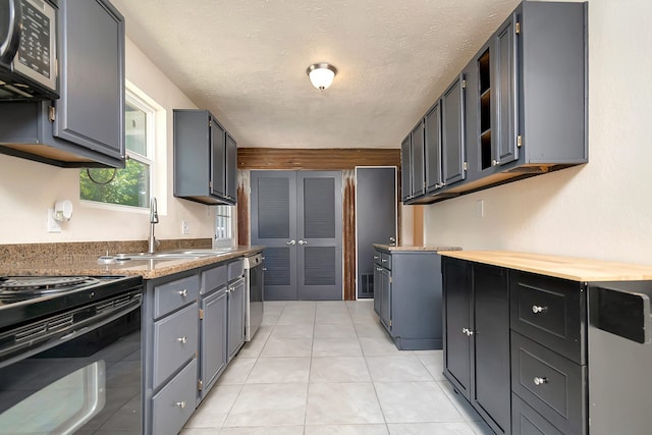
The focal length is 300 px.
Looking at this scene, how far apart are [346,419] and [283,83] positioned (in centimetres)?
258

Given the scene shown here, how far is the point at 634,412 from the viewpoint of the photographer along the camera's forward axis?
91cm

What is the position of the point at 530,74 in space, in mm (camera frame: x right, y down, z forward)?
(1009, -705, 1479)

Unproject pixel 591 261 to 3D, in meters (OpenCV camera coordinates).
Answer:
(1.21, 0.20, 1.36)

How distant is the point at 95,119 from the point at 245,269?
1662 mm

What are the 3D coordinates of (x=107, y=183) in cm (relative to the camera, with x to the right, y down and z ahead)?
(-137, -21, 187)

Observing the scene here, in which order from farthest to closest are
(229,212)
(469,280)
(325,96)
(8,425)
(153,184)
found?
(229,212)
(325,96)
(153,184)
(469,280)
(8,425)

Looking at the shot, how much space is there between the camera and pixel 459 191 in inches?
107

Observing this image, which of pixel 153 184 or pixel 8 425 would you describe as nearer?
pixel 8 425

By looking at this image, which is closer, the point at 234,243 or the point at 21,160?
the point at 21,160

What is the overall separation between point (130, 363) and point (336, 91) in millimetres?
2578

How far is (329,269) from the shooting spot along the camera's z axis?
4.79m

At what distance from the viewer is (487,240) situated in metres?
2.39

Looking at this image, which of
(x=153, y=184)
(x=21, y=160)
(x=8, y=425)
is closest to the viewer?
(x=8, y=425)

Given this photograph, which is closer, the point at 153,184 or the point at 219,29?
the point at 219,29

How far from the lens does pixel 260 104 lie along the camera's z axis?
3113mm

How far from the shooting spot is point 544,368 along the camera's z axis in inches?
43.9

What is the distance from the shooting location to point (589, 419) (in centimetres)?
94

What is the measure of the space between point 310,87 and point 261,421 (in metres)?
2.58

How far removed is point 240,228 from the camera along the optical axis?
15.7ft

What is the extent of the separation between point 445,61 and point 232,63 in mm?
1665

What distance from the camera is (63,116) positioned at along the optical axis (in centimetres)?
116

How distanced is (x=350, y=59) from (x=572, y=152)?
1582mm
